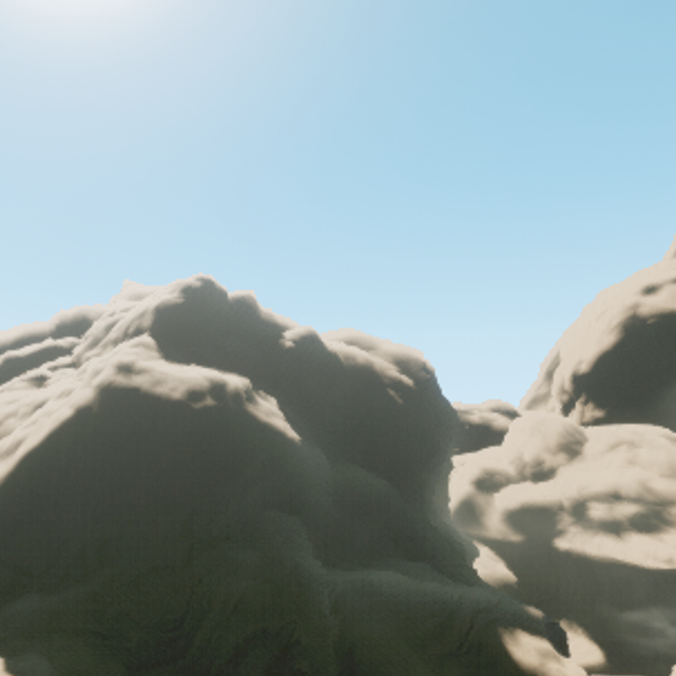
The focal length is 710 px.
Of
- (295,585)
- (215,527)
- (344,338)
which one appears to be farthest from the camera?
(344,338)

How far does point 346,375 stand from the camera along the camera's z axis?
217 feet

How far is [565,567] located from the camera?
8369 cm

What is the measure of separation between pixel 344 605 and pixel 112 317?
3017 centimetres

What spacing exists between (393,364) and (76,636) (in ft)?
136

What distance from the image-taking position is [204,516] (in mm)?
42103

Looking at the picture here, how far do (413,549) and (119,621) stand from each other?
1069 inches

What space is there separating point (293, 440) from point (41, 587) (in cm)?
1736

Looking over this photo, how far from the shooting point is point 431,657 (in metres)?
43.8

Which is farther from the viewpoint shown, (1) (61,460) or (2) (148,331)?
(2) (148,331)

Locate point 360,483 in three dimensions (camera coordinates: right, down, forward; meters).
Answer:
(1.47, 10.83, 55.48)

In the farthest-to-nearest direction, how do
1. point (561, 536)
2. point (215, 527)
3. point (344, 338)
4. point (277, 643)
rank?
1. point (561, 536)
2. point (344, 338)
3. point (215, 527)
4. point (277, 643)

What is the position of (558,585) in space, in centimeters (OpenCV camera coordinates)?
(2406, 2715, 8435)

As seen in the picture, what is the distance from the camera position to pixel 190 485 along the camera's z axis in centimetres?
4156

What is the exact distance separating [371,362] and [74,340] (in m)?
27.4

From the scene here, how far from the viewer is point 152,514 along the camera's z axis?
40.6m

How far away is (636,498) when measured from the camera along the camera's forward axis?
8058 cm

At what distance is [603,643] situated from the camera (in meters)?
76.5

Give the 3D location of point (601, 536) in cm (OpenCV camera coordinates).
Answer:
(2758, 2085, 8052)

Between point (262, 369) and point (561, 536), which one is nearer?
point (262, 369)

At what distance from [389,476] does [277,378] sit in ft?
39.3

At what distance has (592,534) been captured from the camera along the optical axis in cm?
8183

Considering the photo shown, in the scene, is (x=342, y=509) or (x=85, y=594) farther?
(x=342, y=509)
